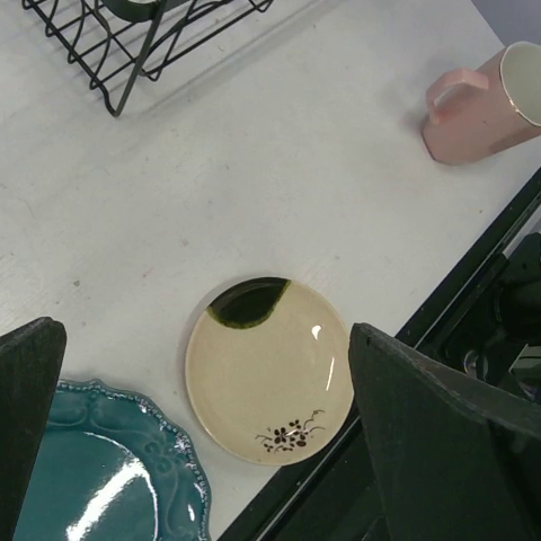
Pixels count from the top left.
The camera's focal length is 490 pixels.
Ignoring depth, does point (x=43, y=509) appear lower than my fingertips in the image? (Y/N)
Y.
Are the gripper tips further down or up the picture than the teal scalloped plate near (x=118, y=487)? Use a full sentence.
In the picture, the gripper tips appear further up.
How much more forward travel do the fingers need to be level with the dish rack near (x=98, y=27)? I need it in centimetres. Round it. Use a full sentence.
The dish rack near (x=98, y=27) lies ahead of the gripper tips, along the gripper axis, by 34 cm.
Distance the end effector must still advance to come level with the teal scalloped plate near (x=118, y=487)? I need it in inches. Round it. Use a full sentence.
In the gripper's forward direction, the gap from the tips to the teal scalloped plate near (x=118, y=487) measures 1 in.
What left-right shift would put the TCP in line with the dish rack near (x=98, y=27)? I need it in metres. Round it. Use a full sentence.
In the left-right direction, the dish rack near (x=98, y=27) is displaced from the claw by 0.10 m left.
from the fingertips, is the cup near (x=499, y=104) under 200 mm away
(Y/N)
N
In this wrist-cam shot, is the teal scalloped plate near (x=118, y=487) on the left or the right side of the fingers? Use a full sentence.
Aligning the TCP with the teal scalloped plate near (x=118, y=487) requires a shift to the left.
